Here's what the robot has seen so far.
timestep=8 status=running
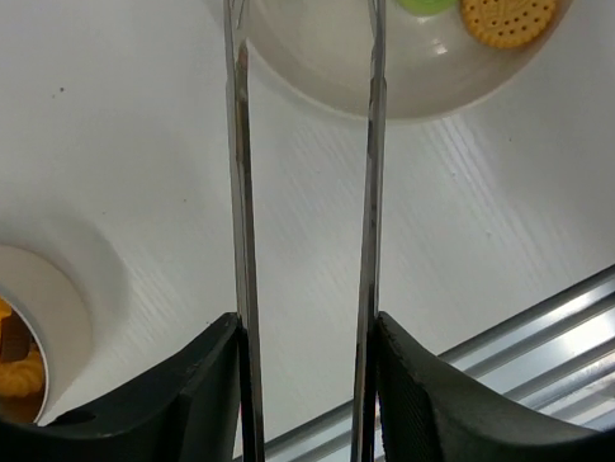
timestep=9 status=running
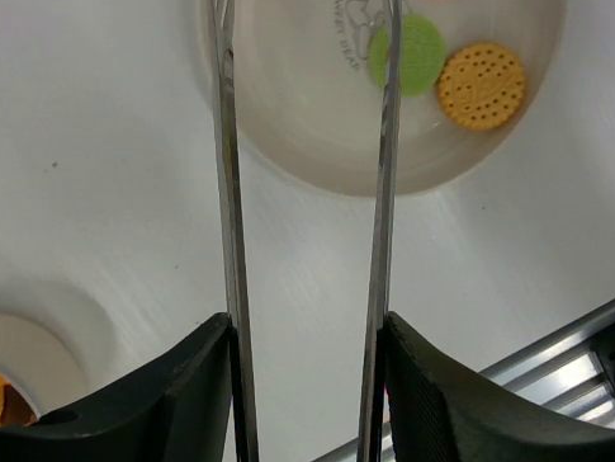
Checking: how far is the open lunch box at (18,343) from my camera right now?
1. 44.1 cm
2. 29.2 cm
2
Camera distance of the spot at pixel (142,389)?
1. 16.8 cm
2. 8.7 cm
2
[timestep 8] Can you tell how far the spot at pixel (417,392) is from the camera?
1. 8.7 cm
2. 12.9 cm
1
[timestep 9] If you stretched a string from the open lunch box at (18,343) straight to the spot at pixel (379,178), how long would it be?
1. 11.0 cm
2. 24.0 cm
2
